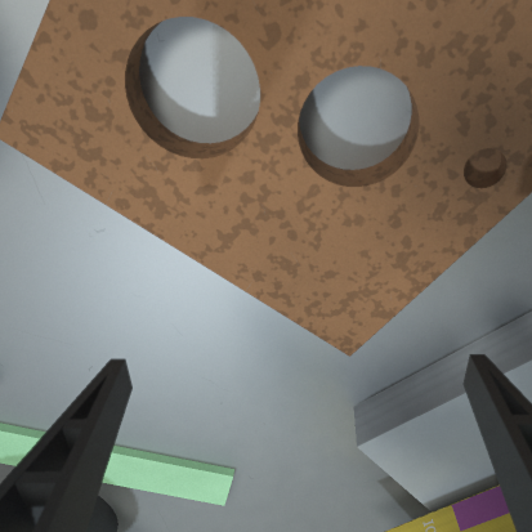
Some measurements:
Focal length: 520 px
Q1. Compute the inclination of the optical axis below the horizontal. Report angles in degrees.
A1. 58

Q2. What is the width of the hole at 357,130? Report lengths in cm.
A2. 3

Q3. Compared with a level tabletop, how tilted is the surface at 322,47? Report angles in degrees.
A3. 0

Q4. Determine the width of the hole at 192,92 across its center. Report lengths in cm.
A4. 4

